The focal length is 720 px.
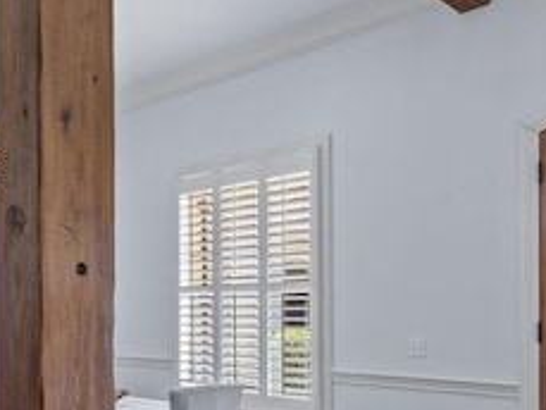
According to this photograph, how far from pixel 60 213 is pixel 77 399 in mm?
472

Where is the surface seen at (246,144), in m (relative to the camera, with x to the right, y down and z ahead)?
(-0.17, -0.39, 5.06)

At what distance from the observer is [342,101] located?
4.51m

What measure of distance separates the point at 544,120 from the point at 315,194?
4.87ft

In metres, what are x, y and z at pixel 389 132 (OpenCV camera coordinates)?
(0.68, -0.40, 4.22)

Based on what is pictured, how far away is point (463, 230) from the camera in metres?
3.80

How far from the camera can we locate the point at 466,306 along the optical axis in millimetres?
3732

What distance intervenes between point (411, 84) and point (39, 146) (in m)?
2.76

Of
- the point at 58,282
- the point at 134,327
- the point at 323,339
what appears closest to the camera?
the point at 58,282

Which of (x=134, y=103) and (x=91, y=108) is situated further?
(x=134, y=103)

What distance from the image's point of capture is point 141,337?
5746mm

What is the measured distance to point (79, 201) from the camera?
73.6 inches

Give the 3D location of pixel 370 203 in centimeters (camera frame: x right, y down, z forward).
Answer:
(58, 1, 425)

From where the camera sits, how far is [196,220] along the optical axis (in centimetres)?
539

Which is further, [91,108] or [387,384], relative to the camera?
[387,384]

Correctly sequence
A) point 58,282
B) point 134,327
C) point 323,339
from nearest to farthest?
point 58,282, point 323,339, point 134,327

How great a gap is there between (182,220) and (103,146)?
3552 mm

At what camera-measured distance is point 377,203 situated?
4216mm

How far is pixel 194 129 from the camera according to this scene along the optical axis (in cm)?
549

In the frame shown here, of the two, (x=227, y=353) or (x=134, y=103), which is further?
(x=134, y=103)

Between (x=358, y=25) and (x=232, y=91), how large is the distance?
1.17m

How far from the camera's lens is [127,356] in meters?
5.84

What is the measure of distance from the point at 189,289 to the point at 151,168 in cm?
109
